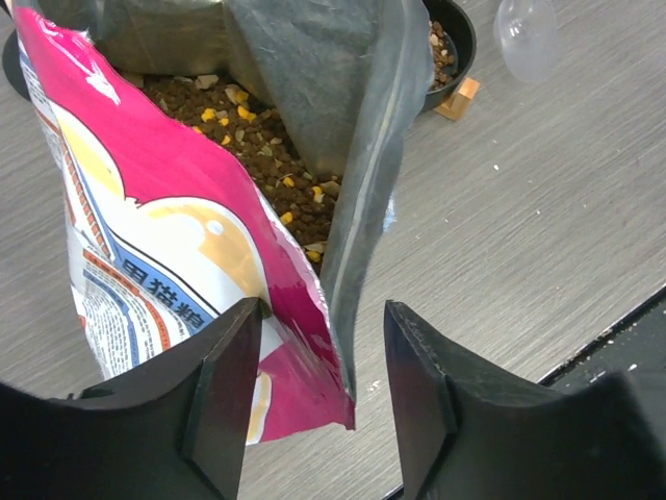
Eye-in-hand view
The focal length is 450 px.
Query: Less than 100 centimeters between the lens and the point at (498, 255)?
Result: yes
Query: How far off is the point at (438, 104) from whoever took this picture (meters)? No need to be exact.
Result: 0.46 meters
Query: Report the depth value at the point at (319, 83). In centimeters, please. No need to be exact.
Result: 25 centimeters
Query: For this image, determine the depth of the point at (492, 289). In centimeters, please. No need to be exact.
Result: 44 centimeters
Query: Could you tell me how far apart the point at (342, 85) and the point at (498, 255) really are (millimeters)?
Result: 269 millimeters
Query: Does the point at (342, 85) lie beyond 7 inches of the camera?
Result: yes
